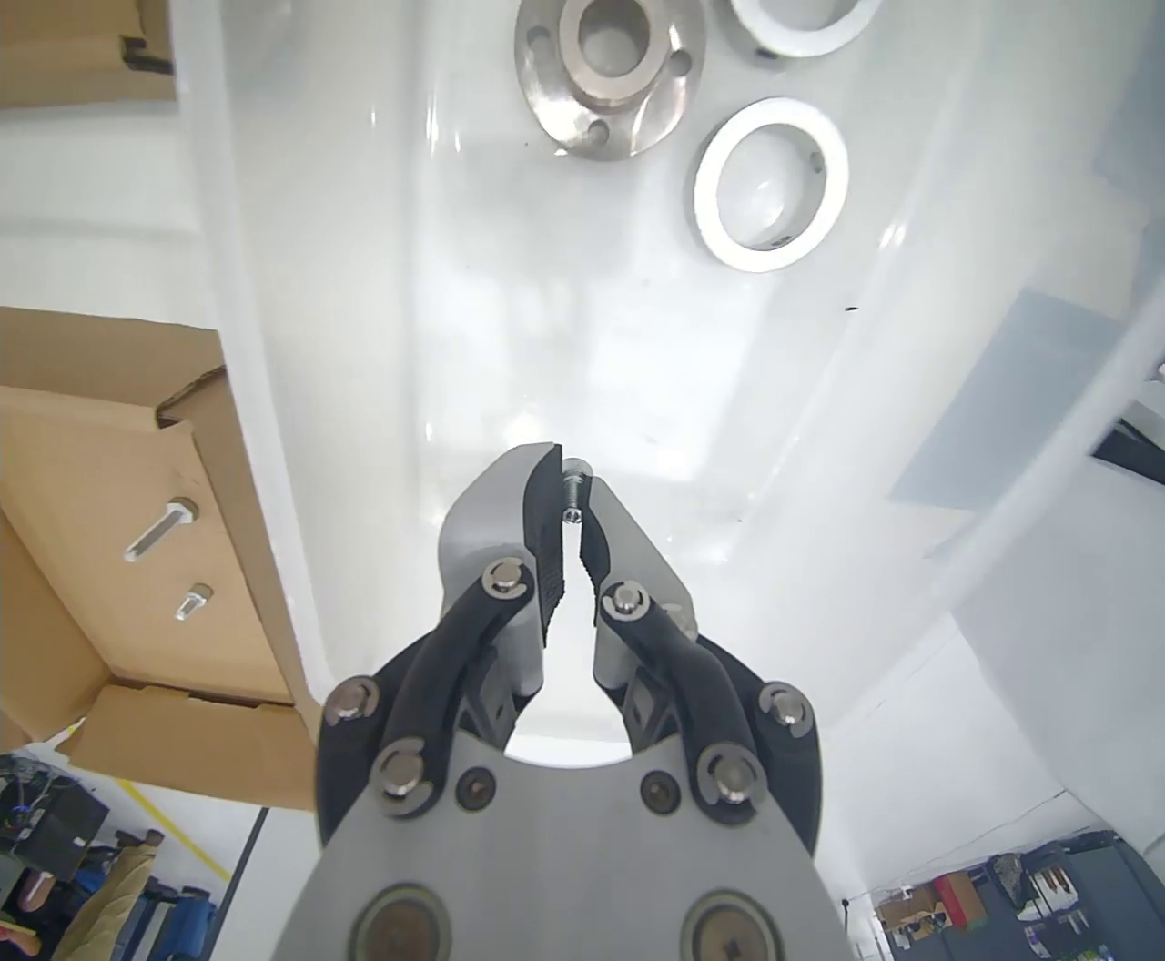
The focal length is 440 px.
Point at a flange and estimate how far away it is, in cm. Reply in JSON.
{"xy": [551, 88], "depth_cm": 12.8}
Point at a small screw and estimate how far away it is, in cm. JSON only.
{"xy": [575, 497], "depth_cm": 13.6}
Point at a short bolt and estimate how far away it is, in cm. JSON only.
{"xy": [195, 602], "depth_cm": 25.5}
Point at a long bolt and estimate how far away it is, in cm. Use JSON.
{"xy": [161, 531], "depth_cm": 21.4}
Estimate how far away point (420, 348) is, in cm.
18.0
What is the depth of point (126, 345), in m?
0.154
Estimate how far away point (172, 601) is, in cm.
27.0
